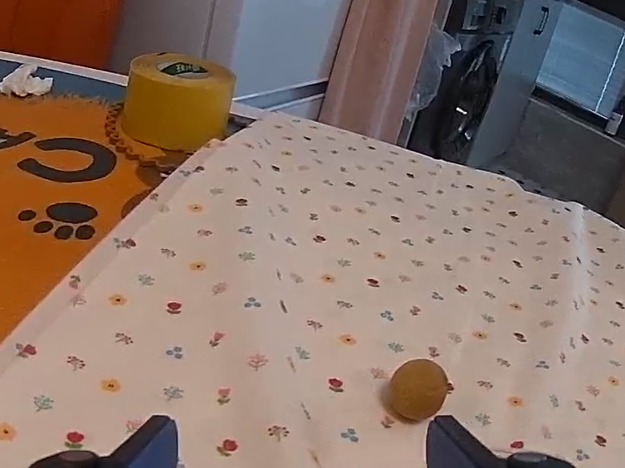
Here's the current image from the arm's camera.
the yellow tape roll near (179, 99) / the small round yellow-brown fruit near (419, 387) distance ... 26.3 centimetres
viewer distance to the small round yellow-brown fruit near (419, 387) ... 24.9 centimetres
